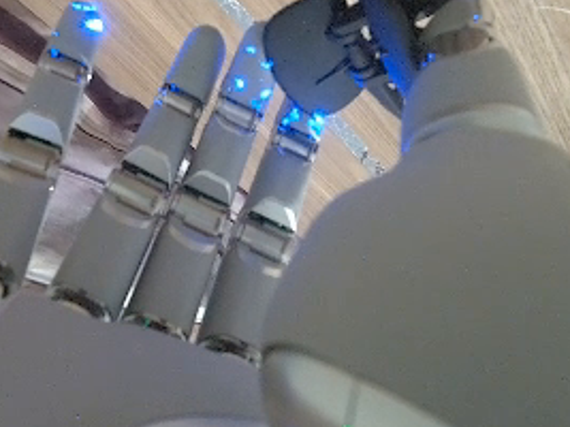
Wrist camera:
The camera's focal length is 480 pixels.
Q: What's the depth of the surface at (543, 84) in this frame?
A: Approximately 256 mm
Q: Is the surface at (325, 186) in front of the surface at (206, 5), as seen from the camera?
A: Nope
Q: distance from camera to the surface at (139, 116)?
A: Approximately 555 mm
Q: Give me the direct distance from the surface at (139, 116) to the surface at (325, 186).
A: Approximately 236 mm
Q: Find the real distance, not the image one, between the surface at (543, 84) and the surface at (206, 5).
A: Approximately 193 mm
